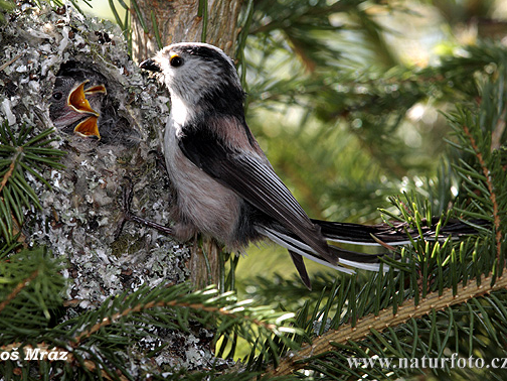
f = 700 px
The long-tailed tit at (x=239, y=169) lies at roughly 17.1cm from the camera.
